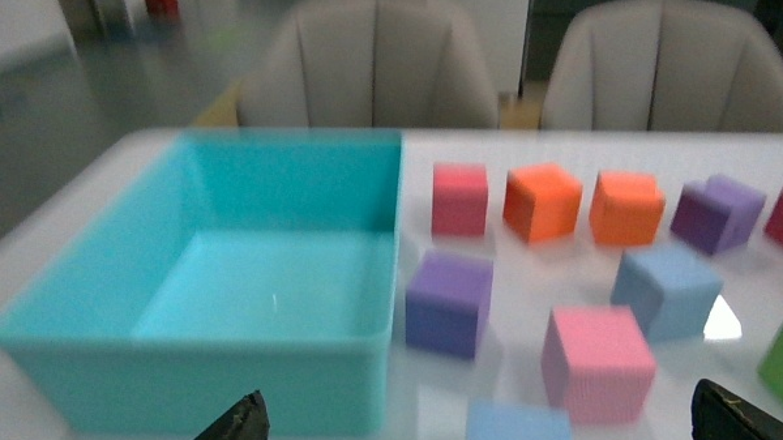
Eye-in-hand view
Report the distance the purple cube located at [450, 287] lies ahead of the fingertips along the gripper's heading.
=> Roughly 26.7 cm.
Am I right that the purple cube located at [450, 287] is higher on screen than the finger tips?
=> Yes.
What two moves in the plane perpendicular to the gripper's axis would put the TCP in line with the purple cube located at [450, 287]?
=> Right: 1.7 cm / down: 13.9 cm.
